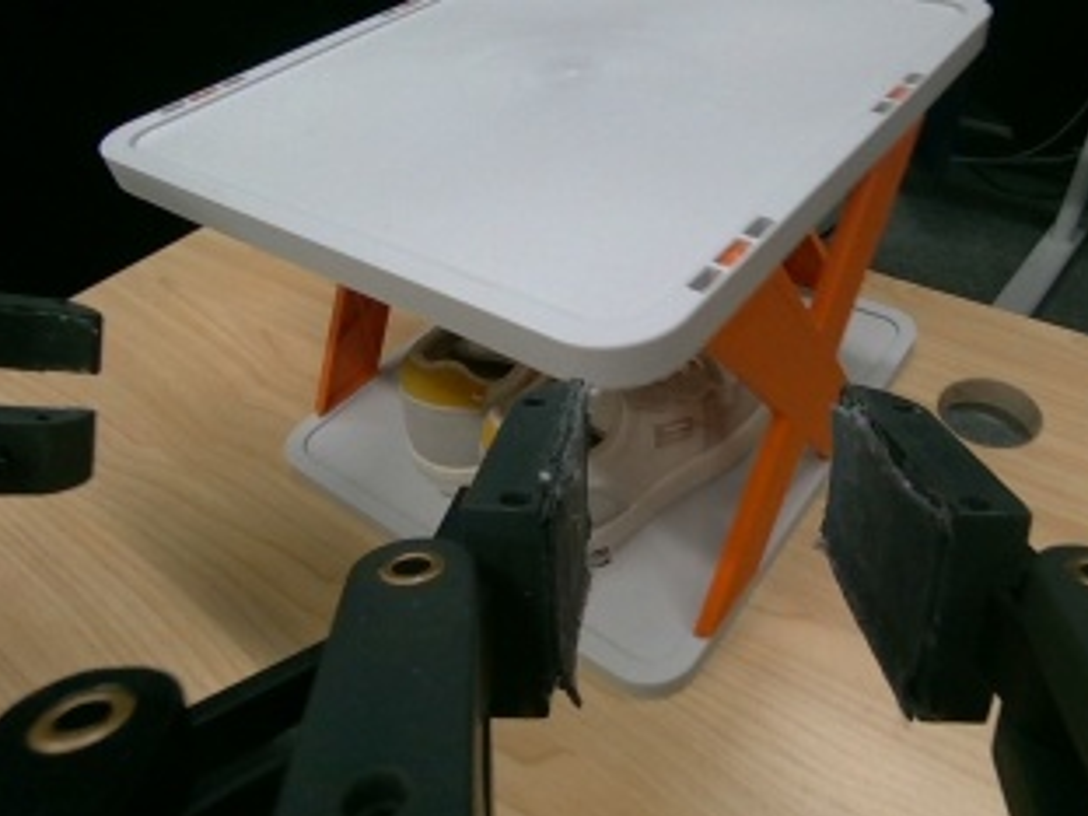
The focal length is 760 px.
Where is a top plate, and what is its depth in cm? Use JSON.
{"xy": [512, 159], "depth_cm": 24.2}
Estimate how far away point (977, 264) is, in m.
1.519
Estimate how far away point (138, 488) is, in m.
0.382
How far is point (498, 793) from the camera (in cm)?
26.7
